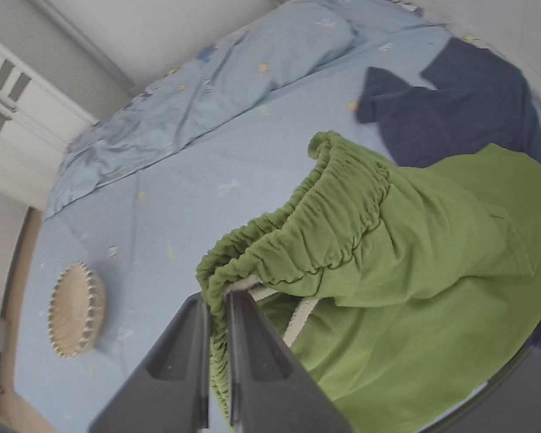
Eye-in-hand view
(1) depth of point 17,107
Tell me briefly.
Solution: The depth is 0.650 metres.
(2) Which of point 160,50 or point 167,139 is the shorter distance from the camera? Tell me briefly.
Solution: Point 167,139, I think.
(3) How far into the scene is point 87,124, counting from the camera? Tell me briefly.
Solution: Roughly 0.961 metres from the viewpoint.
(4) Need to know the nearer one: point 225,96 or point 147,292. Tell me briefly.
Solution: Looks like point 147,292.
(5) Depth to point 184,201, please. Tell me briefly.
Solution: Close to 0.531 metres.
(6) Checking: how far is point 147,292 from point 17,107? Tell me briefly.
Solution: Looks like 1.382 metres.
